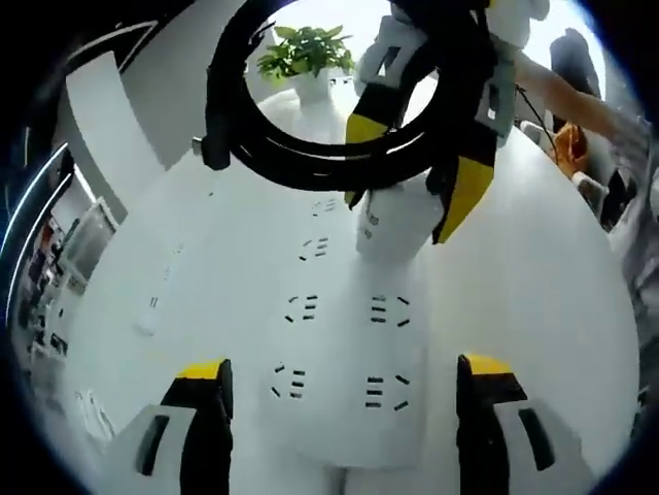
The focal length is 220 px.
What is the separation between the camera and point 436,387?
108mm

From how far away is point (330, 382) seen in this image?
0.096 m

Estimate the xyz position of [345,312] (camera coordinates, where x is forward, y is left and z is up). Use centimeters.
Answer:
(11.6, -0.3, -2.9)

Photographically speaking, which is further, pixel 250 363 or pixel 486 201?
pixel 486 201

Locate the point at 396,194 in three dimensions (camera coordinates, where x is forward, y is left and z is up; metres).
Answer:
(0.093, -0.026, 0.030)

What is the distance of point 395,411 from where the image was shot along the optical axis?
0.085 m

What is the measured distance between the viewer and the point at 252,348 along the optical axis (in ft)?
0.478

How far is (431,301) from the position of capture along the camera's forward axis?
0.142 metres

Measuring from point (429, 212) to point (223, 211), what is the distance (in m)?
0.273

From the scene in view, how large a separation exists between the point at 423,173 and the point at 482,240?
10.9 centimetres

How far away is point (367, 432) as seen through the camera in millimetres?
79

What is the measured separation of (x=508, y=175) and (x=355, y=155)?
26.3 centimetres

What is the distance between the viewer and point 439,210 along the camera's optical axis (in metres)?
0.094

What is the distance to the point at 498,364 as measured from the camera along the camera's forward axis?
67mm

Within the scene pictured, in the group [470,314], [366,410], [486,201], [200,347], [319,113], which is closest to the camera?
[366,410]

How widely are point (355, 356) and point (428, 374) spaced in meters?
0.054

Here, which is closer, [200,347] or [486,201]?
[200,347]

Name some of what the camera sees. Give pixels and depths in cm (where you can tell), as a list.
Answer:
- black coiled cable [299, 160]
- white power strip [340, 356]: 10.3 cm
- white desk [535, 278]
- white charger [389, 239]: 11.3 cm
- slim white bar [163, 284]: 21.2 cm
- potted plant [307, 46]
